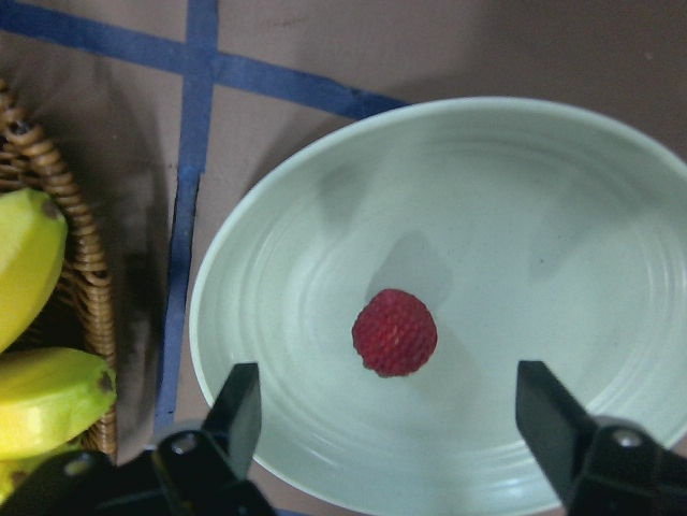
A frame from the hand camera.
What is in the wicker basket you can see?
Yellow, banana-like fruit

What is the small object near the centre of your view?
It is a red berry that looks like a raspberry.

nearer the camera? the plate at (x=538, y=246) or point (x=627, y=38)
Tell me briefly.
Point (x=627, y=38), I think.

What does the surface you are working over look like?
It is a brownish surface marked with crossing strips of blue tape.

